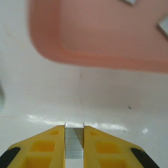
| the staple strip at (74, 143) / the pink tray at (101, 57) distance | 7.4cm |
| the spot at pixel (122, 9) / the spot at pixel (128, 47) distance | 3.1cm |
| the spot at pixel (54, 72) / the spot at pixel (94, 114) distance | 5.6cm |
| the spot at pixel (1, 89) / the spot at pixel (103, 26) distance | 12.1cm |
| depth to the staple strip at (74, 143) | 8.4cm |
